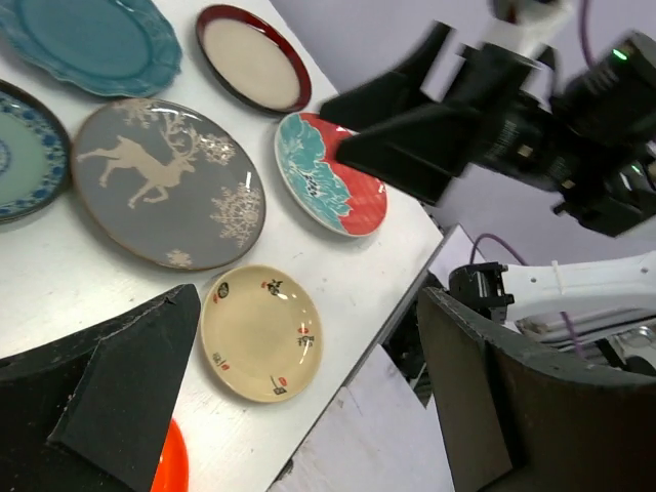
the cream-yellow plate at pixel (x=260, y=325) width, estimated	149mm
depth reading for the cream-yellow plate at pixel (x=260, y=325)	450mm
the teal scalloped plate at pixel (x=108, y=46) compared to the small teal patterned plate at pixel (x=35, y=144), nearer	The small teal patterned plate
